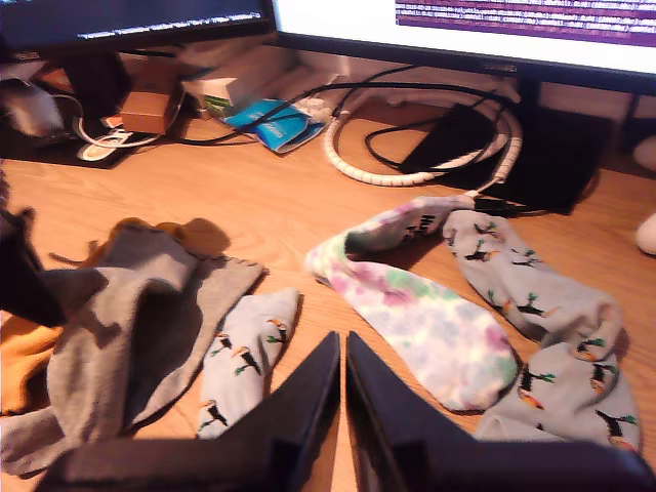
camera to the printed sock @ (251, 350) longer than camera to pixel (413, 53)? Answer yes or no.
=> no
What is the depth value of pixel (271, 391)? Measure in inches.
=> 13.5 inches or so.
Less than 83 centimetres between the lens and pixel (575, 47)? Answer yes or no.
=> yes
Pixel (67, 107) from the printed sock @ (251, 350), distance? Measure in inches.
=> 22.3 inches
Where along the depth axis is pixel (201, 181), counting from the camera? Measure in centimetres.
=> Looks like 56.2 centimetres.
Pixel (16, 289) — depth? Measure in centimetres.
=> Roughly 30.0 centimetres from the viewpoint.
